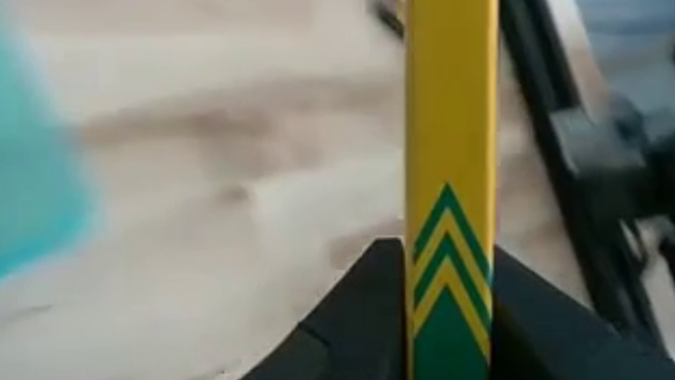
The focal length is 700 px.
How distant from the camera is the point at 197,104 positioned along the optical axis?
1.222ft

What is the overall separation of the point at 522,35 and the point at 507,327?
0.57m

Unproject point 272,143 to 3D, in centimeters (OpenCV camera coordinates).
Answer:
(-3.7, -2.7, 40.2)

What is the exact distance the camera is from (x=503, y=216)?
54.3 cm

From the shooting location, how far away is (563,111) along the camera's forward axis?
0.63 metres

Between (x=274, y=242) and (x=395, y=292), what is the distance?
0.992ft

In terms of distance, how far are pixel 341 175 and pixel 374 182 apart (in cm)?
2.8

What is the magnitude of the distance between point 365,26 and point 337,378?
440mm

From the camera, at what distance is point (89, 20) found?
34.1cm

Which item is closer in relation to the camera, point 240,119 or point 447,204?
point 447,204

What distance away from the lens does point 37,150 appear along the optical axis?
1.016 feet

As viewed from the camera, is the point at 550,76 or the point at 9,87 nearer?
the point at 9,87

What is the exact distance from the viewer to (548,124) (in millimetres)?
603

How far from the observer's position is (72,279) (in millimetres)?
307

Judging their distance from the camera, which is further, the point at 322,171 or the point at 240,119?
the point at 322,171

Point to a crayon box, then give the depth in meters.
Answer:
[449,76], 0.076 meters

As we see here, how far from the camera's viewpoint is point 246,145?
1.277ft

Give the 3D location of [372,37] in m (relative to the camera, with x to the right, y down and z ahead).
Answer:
(0.025, -0.108, 0.488)
